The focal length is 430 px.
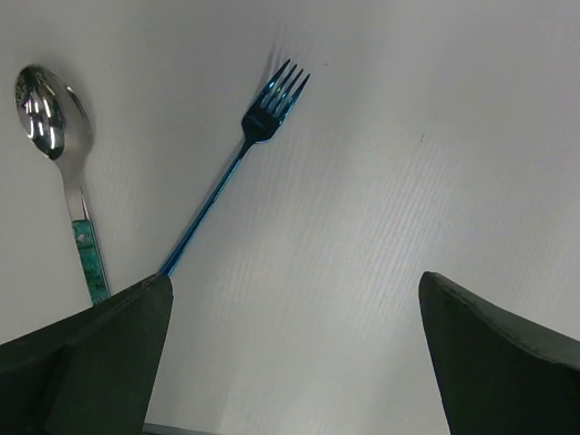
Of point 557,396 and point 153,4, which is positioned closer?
point 557,396

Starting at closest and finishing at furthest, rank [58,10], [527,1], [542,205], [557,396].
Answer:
1. [557,396]
2. [58,10]
3. [527,1]
4. [542,205]

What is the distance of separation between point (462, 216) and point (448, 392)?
22.9 cm

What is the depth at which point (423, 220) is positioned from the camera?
323 millimetres

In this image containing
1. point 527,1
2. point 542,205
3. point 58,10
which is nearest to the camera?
point 58,10

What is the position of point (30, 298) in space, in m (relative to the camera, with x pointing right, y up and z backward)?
(-0.187, -0.058, -0.308)

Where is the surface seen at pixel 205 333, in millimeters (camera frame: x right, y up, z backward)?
(-65, -89, -329)

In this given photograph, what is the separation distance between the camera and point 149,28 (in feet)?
0.895

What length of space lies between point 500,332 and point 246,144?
23.1 centimetres

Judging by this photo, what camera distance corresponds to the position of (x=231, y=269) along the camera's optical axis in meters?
0.318

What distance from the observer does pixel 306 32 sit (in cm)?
28.3

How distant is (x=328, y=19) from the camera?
0.924 ft

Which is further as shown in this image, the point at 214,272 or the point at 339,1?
the point at 214,272

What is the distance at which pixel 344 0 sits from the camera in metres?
0.280

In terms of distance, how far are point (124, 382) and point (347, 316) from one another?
24.8cm

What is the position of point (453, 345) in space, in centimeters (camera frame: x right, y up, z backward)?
(4.4, -3.5, -11.6)

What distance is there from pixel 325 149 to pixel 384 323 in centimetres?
14.7

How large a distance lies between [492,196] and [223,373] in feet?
0.816

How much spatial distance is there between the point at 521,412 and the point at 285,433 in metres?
0.321

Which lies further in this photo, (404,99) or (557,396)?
(404,99)

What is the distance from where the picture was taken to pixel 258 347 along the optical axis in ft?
1.106

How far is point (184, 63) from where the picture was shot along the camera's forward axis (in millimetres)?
280

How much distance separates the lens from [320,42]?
0.285 m
